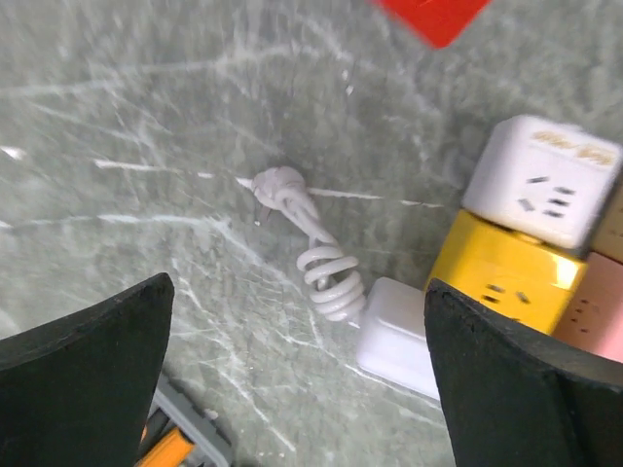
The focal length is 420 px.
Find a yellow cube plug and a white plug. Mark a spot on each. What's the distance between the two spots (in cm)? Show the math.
Yellow cube plug: at (513, 272), depth ≈ 21.5 cm
White plug: at (548, 167), depth ≈ 21.3 cm
Offset in the image plane ≈ 5.6 cm
Depth offset = 21.5 − 21.3 = 0.2 cm
Straight-line distance = √(offset in the image plane² + depth offset²) = √(5.6² + 0.2²) = 5.6 cm
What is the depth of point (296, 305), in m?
0.30
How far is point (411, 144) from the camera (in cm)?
27.9
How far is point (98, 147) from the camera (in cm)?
31.2
